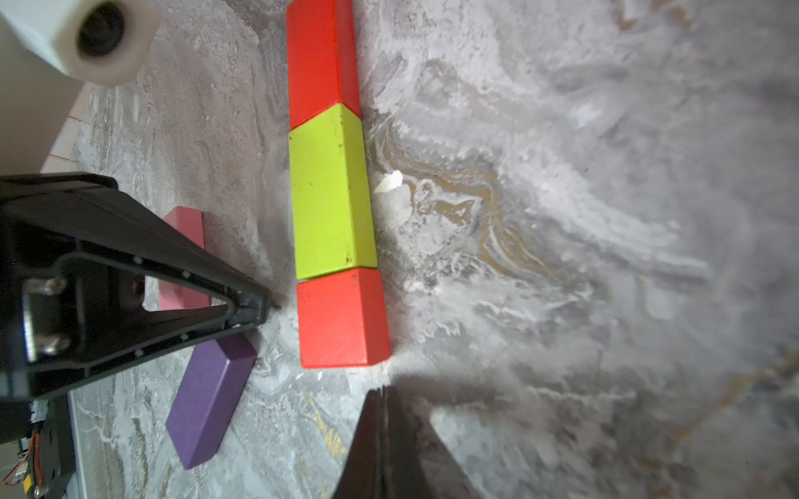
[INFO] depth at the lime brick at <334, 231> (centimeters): 10.0
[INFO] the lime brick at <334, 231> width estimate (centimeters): 3.1
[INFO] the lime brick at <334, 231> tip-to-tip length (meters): 0.059
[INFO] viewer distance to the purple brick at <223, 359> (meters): 0.127
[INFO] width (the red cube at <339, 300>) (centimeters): 3.2
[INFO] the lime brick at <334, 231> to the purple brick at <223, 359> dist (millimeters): 81
